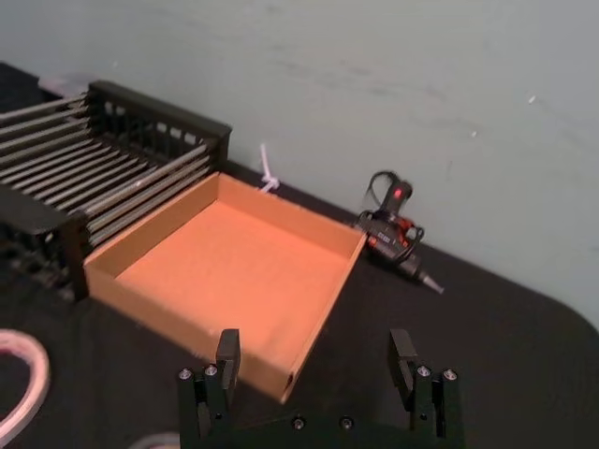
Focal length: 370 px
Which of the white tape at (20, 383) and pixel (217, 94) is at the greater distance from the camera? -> pixel (217, 94)
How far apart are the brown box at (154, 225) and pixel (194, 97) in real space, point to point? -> about 27.1 cm
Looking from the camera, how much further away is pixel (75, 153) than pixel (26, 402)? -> about 24.3 cm
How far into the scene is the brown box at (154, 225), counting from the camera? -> about 37.1 cm
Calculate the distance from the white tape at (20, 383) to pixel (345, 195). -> about 40.8 cm
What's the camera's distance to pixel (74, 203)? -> about 39.9 cm
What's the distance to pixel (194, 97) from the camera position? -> about 55.7 cm
